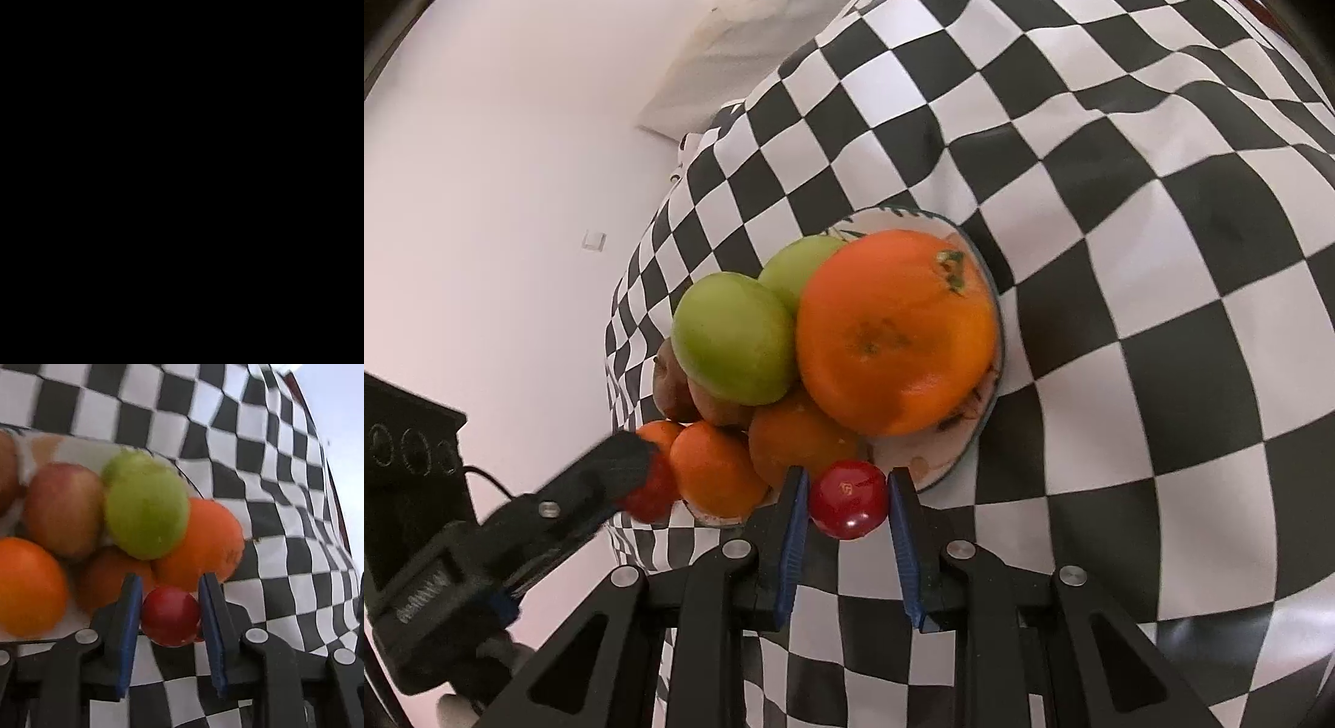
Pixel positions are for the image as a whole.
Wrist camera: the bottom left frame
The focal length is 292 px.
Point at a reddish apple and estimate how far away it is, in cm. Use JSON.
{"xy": [64, 508], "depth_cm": 16.7}
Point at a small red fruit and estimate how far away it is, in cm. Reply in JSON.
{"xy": [170, 616], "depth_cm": 11.0}
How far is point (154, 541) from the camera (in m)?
0.18
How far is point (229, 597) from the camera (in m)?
0.26
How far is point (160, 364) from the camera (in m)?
0.27
